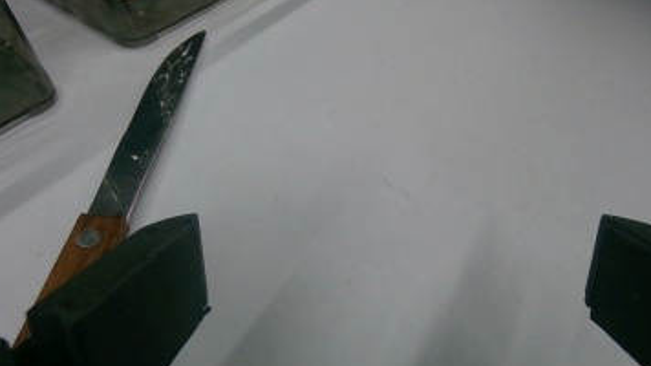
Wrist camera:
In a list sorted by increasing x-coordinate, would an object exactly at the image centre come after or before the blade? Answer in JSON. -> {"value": "after"}
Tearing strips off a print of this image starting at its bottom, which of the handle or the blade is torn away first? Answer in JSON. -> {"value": "the handle"}
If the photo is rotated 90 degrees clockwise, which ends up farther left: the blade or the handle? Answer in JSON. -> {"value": "the handle"}
